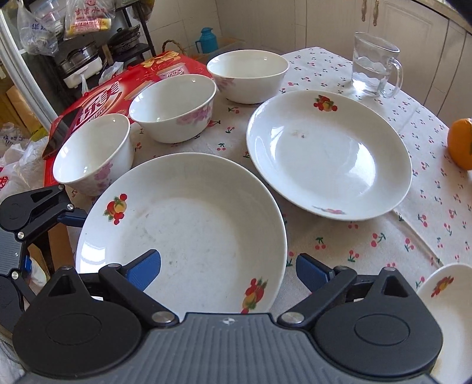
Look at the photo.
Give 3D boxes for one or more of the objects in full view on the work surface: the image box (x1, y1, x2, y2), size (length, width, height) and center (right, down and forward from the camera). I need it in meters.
1. white plate: [246, 90, 412, 221], [0.176, 0.173, 0.030], [0.105, -0.047, 0.216] m

